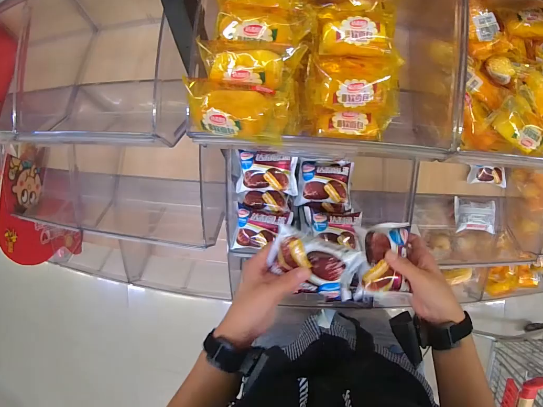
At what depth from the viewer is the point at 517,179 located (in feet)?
1.905

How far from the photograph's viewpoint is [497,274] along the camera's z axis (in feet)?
2.394

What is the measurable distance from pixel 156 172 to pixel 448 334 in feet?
2.198

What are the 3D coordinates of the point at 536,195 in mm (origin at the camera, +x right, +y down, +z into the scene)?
(602, -7, 560)

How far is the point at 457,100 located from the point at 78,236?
3.456 ft

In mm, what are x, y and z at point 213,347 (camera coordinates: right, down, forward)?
(-72, 160, 333)

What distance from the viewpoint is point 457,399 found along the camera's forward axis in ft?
0.981

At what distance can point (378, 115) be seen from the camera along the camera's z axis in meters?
0.358

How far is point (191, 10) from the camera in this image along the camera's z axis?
0.994 ft

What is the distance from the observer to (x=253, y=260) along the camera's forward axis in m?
0.369

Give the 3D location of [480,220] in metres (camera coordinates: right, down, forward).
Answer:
(0.434, 0.043, 0.576)

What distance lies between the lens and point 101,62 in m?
0.526

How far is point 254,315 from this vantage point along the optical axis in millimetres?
345

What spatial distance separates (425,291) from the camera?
13.44 inches
